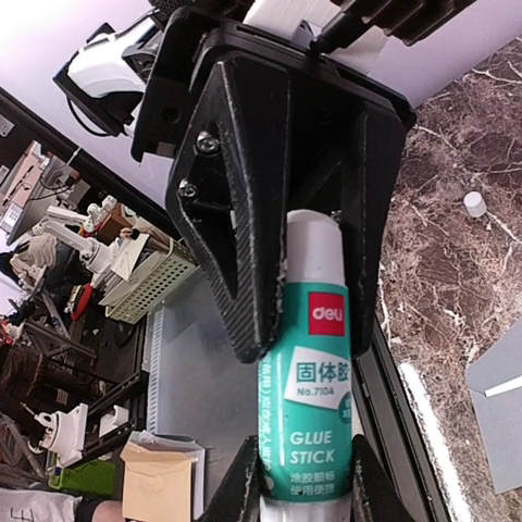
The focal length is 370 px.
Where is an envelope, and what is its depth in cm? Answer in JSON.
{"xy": [158, 494], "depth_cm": 48.5}
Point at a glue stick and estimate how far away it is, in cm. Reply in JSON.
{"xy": [306, 448], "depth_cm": 7.4}
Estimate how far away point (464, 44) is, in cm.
55.8
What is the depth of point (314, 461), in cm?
7.3
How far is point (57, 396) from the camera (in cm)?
213.5
